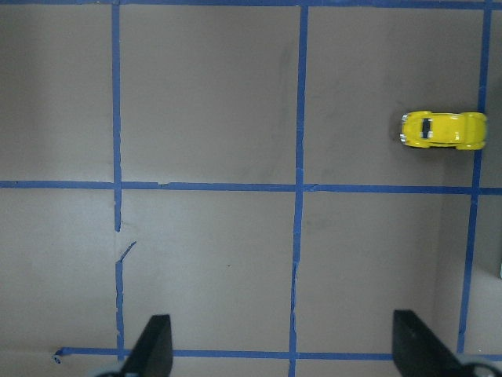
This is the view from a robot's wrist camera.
the yellow beetle car seen at 424,129 how wide
Round it.
Maybe 4 centimetres.
Depth of the yellow beetle car seen at 424,129 from the viewer? Round it.
Depth: 46 centimetres.
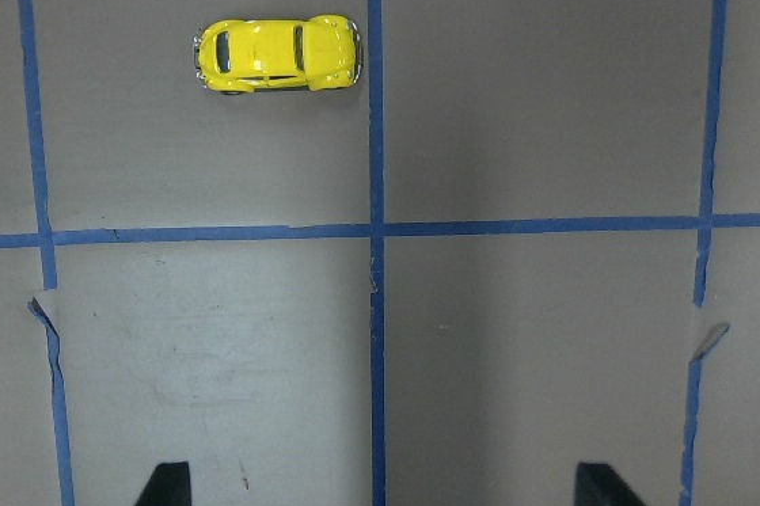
Depth of the yellow beetle car seen at 239,54 from the viewer? Round it.
Depth: 41 centimetres.
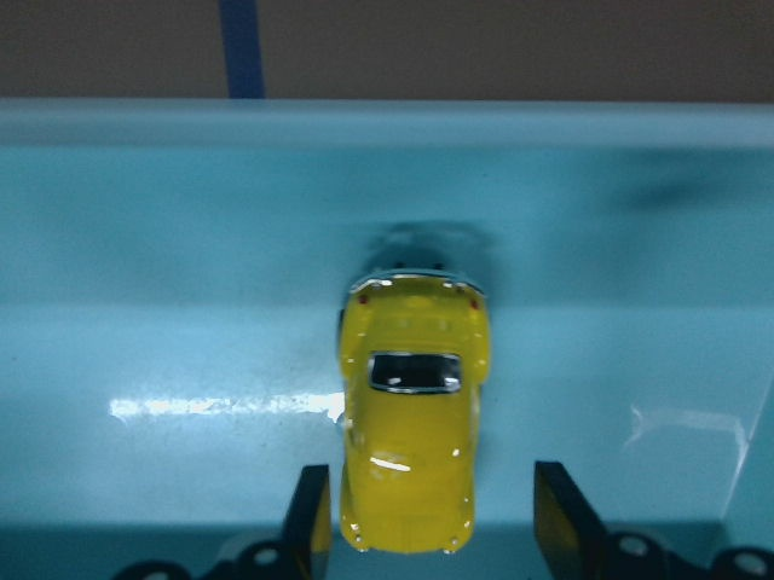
Depth of the yellow beetle car seen at 415,325 from the viewer? Round it.
Depth: 15 centimetres.
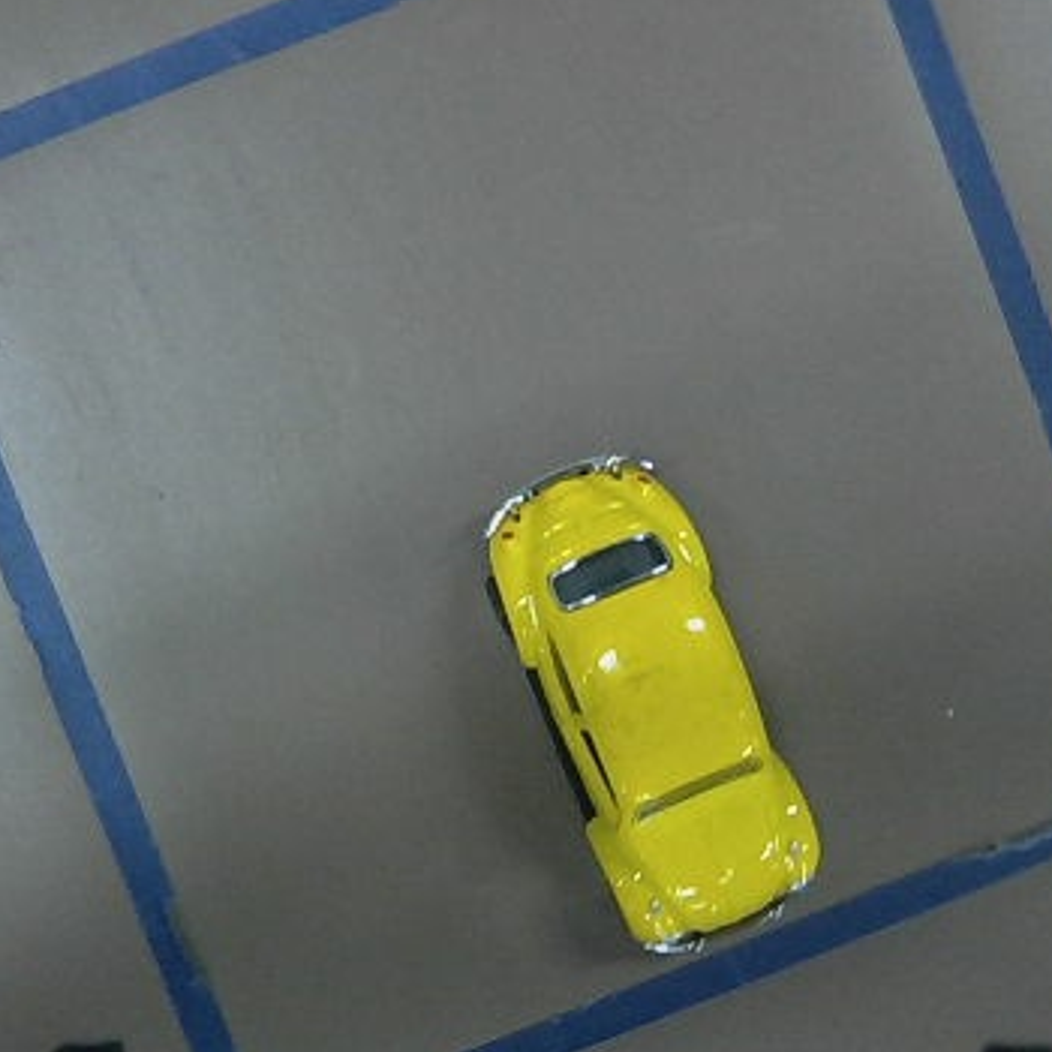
Depth of the yellow beetle car seen at 701,831 from the viewer? Round it.
Depth: 30 centimetres.
